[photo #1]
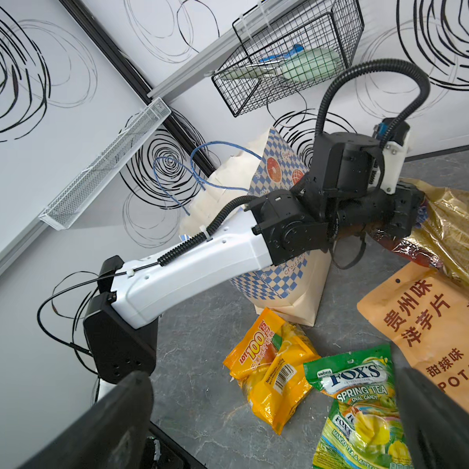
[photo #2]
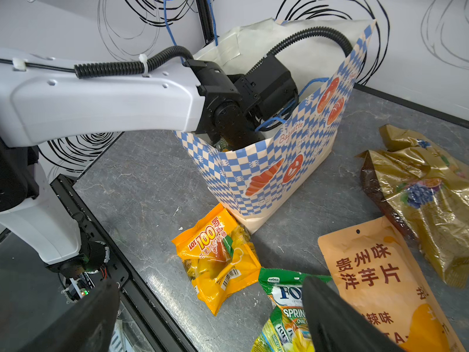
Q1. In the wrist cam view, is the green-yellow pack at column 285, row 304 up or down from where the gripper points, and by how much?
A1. down 24 cm

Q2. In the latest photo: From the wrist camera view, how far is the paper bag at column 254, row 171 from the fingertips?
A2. roughly 18 cm

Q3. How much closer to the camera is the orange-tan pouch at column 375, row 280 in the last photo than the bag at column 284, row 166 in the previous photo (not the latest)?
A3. 16 cm

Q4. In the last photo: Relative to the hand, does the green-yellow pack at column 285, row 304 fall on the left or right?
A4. right

